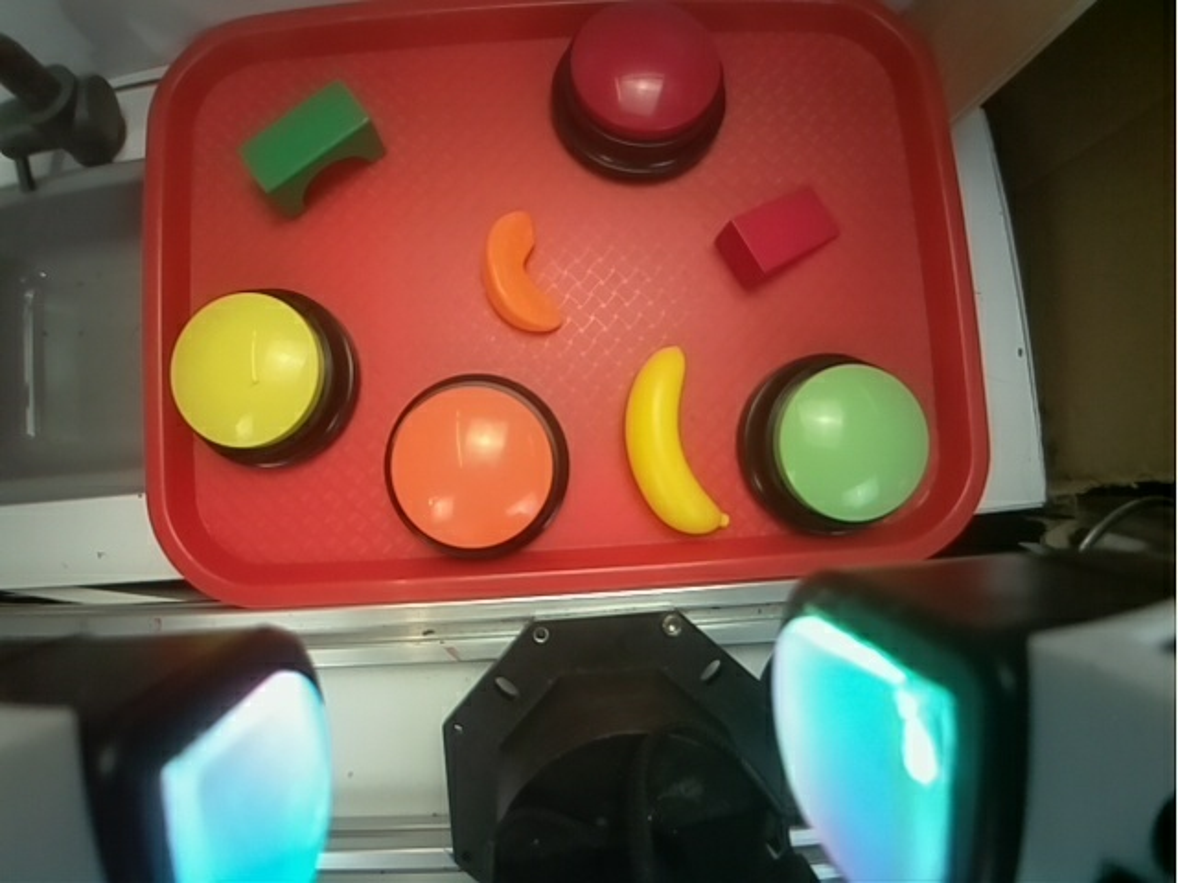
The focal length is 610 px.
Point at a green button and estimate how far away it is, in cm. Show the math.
Pixel: (853, 427)
Endpoints: (852, 365), (852, 521)
Apparent size = 521 - 365 = 156 px
Actual size ≈ 7.2 cm
Depth = focal length * actual size / apparent size = 610 * 7.2 / 156 = 28.2 cm
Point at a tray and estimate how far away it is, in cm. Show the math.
Pixel: (836, 111)
Endpoints: (145, 311), (969, 282)
Apparent size = sqrt((969 - 145)^2 + (311 - 282)^2) = 825 px
Actual size ≈ 41.4 cm
Depth = focal length * actual size / apparent size = 610 * 41.4 / 825 = 30.6 cm
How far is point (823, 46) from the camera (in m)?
0.317
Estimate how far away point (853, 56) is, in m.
0.317
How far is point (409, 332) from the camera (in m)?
0.299
